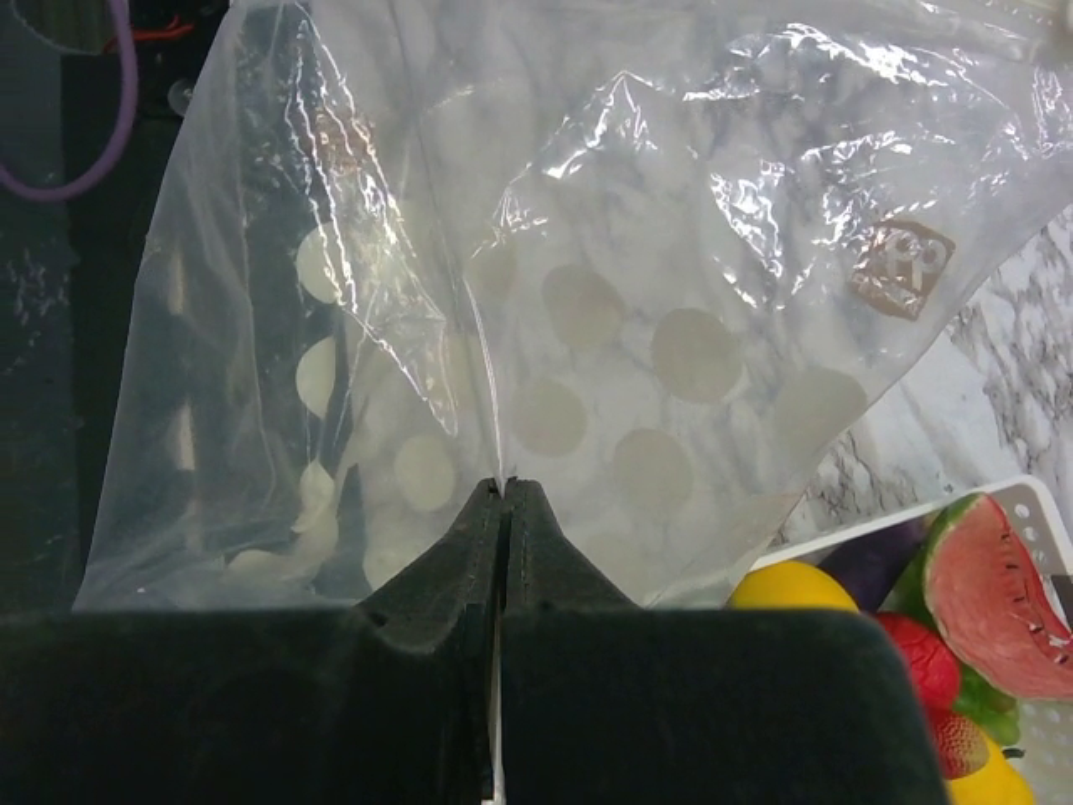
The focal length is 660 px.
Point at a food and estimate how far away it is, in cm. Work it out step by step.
Position in the image: (981, 586)
Edge pixels: (941, 513), (1039, 697)
Span in the image = √((1039 - 941)² + (697 - 513)²) = 208 px
Real span ≈ 12.4 cm
Distance = focal length · real span / span in the image = 660 · 12.4 / 208 = 39.3 cm
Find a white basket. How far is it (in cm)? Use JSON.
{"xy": [1030, 507], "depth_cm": 40.3}
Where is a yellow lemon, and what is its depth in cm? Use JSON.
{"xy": [788, 586], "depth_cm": 34.4}
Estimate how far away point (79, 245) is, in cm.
39.8
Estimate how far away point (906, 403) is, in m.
0.492
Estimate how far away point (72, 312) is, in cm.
38.9
